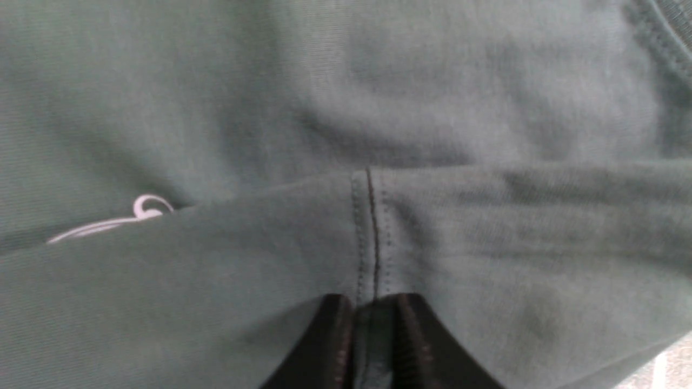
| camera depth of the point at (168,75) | 10.8 cm |
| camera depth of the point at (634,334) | 11.6 cm |
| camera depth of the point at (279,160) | 11.3 cm |
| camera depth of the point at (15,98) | 10.6 cm |
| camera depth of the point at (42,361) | 11.1 cm |
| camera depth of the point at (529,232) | 11.6 cm |
